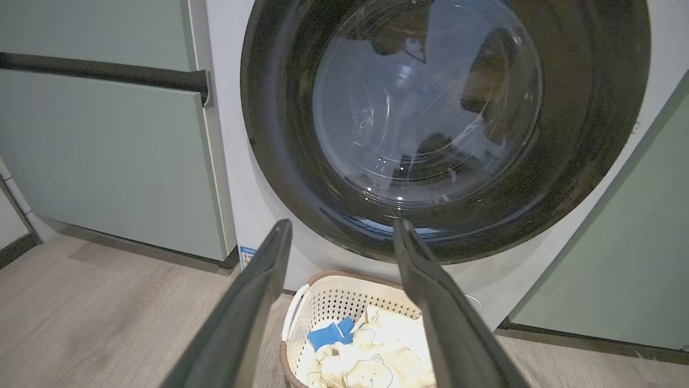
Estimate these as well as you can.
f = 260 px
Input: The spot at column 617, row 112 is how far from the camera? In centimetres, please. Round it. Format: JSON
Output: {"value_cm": 28}
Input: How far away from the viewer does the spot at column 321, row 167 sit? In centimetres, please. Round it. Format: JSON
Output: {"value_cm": 44}
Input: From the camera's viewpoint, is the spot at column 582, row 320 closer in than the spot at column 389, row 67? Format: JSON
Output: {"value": false}
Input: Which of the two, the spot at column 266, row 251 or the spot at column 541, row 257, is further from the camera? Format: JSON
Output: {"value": "spot at column 541, row 257"}
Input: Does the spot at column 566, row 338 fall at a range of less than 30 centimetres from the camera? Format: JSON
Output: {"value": false}
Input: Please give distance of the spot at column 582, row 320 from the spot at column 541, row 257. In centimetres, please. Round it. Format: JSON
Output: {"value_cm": 23}
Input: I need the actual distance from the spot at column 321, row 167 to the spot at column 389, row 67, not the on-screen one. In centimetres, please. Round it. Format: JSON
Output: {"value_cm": 18}
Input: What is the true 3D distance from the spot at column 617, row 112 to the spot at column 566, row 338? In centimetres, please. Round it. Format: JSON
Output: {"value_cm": 62}
